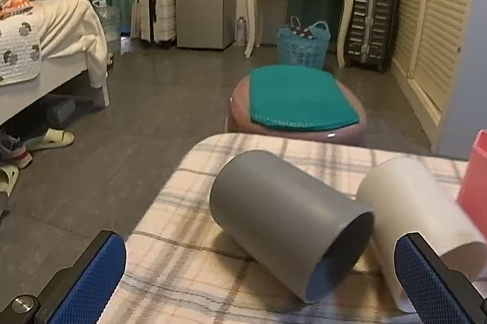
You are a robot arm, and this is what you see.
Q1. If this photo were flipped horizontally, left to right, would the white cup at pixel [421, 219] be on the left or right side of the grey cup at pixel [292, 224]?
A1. left

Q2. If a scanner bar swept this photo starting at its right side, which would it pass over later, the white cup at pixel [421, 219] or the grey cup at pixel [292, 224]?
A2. the grey cup

